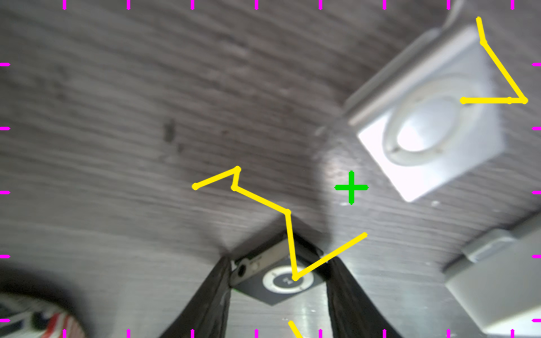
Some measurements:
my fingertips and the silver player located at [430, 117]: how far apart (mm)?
Roughly 87 millimetres.

